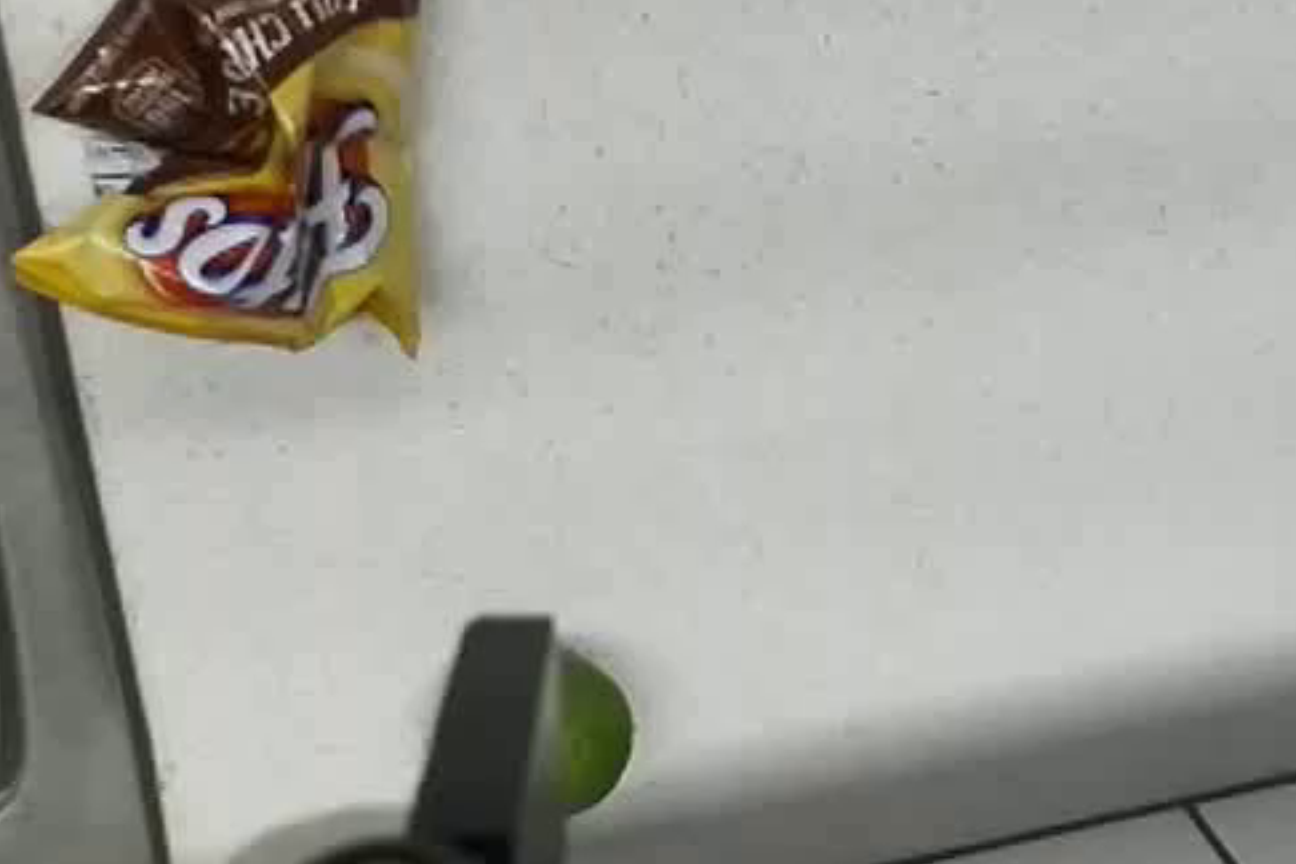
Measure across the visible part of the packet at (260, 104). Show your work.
True size: about 9.7 cm
Opposite edges: (39, 99), (410, 108)
Size in the image = sqrt((410 - 39)^2 + (108 - 99)^2) = 371 px
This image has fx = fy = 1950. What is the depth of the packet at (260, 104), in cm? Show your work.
Depth = focal length * true size / size in the image = 1950 * 9.7 / 371 = 51.0 cm
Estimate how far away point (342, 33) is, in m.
0.49
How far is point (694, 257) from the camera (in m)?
0.60
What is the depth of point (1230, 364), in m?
0.68
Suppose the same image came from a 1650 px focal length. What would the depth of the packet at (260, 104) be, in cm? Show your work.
Depth = focal length * true size / size in the image = 1650 * 9.7 / 371 = 43.1 cm
